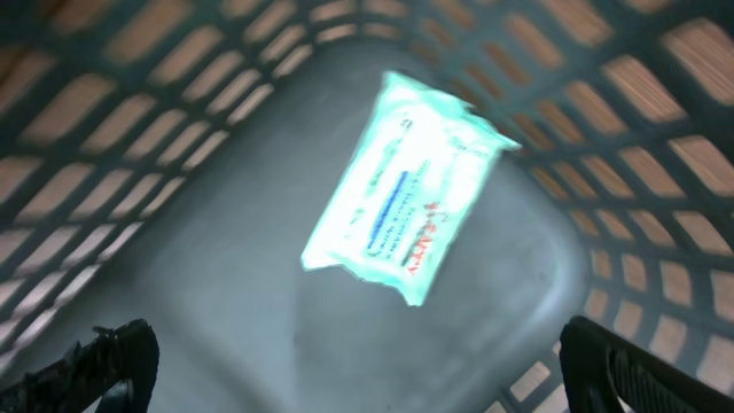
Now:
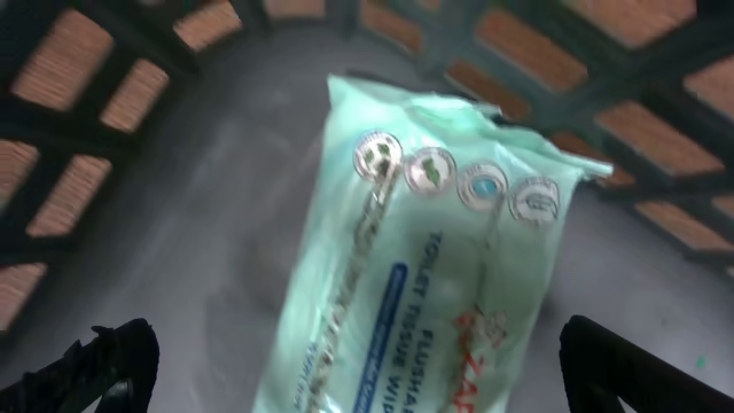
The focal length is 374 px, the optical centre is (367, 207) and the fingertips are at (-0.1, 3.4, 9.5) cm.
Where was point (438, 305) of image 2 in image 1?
[420, 195]
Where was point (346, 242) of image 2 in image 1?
[379, 155]
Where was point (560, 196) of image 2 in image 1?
[490, 153]
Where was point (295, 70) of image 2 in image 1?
[368, 63]
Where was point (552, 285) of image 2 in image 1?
[478, 202]
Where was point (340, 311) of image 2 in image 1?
[371, 188]
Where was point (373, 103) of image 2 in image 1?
[408, 89]
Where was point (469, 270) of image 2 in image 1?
[439, 181]
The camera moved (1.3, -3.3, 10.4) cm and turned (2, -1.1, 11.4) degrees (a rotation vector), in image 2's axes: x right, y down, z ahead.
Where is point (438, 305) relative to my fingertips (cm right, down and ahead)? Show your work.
Match in image 1: (420, 195)
Lens distortion: small
Without the rotation = (420, 195) rotated by (-2, 1.1, -11.4) degrees = (425, 197)
Disparity in y = 197 − 305 = -108 px
Pixels from centre = 197 − 207 = -10 px
Depth = (focal length × move down − pixels from centre × move ahead) ÷ disparity = (374 × (-3.3) − (-10) × 10.4) ÷ (-108) = (-1234.2 − (-104)) ÷ (-108) = -1130.2 ÷ (-108) = 10.5 cm
Right of the camera = (x − centre x) × depth ÷ focal length = (438 − 367) × 10.5 ÷ 374 = 2.0 cm
Down from the camera = (y − centre y) × depth ÷ focal length = (305 − 207) × 10.5 ÷ 374 = 2.8 cm
Offset = (right, down, depth) − fingertips = (2.0, 2.8, 10.5) − (-0.1, 3.4, 9.5) = (2.1, -0.6, 1.0) cm
Between the fingers? maybe
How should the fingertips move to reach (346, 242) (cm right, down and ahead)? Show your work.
Match in image 1: (379, 155)
Lens distortion: small
Without the rotation = (379, 155) rotated by (-2, 1.1, -11.4) degrees = (377, 166)
Disparity in y = 166 − 242 = -76 px
Pixels from centre = 166 − 207 = -41 px
Depth = (focal length × move down − pixels from centre × move ahead) ÷ disparity = (374 × (-3.3) − (-41) × 10.4) ÷ (-76) = (-1234.2 − (-426.4)) ÷ (-76) = -807.8 ÷ (-76) = 10.6 cm
Right of the camera = (x − centre x) × depth ÷ focal length = (346 − 367) × 10.6 ÷ 374 = -0.6 cm
Down from the camera = (y − centre y) × depth ÷ focal length = (242 − 207) × 10.6 ÷ 374 = 1.0 cm
Offset = (right, down, depth) − fingertips = (-0.6, 1.0, 10.6) − (-0.1, 3.4, 9.5) = (-0.5, -2.4, 1.1) cm
Between the fingers? no
